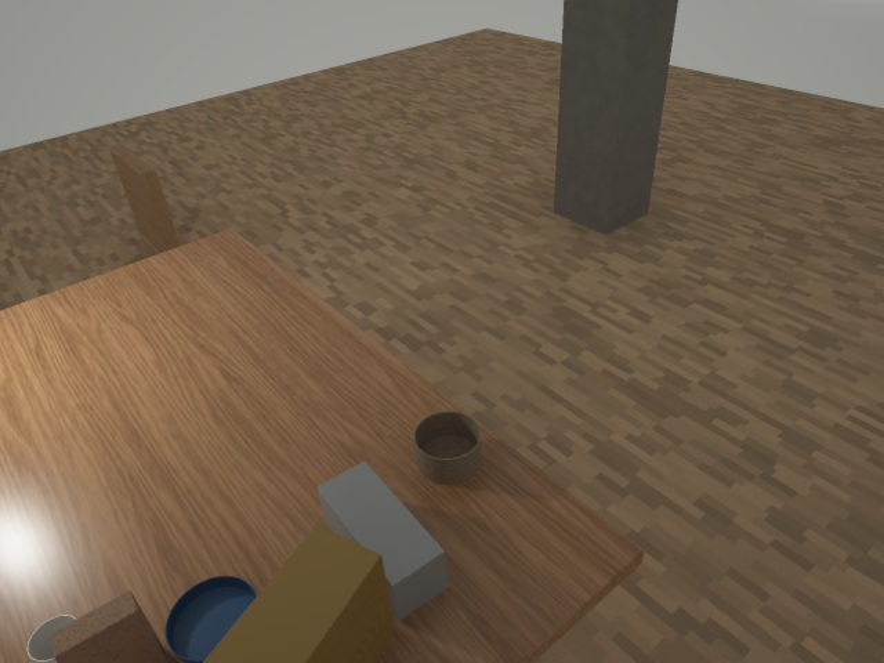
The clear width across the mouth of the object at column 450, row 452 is 9 cm.
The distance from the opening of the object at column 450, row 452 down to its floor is 5 cm.
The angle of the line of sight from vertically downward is 54°.
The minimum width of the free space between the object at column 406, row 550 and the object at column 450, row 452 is 8 cm.
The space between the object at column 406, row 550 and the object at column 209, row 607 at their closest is 12 cm.
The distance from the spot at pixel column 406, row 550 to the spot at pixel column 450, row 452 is 23 cm.
